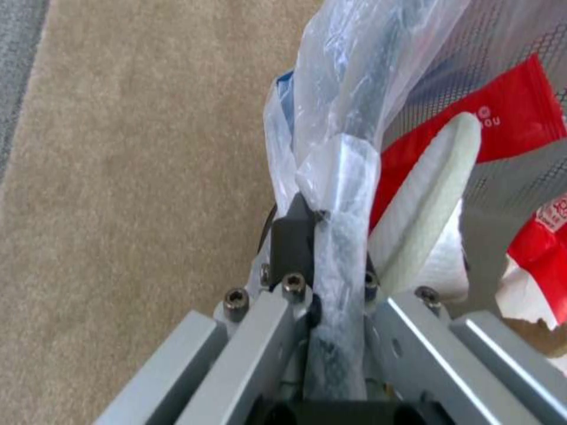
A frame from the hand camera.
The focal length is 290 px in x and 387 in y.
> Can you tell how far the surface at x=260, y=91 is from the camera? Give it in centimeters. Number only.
49
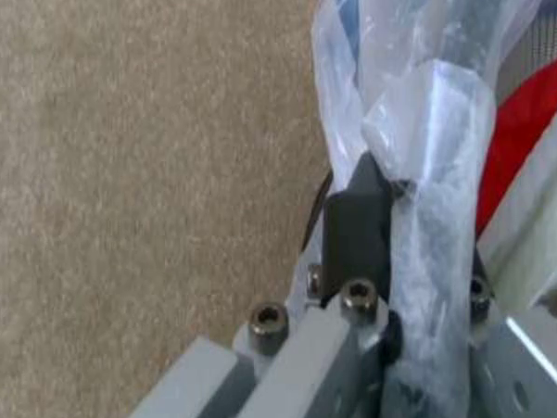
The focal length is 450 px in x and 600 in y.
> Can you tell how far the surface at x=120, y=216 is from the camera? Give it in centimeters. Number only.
41
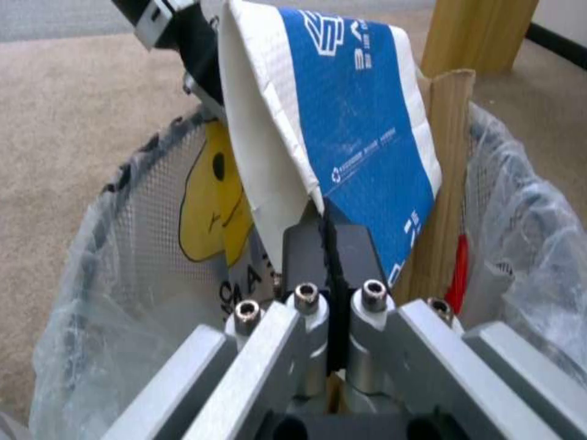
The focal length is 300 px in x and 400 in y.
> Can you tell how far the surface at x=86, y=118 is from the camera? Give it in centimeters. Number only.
77
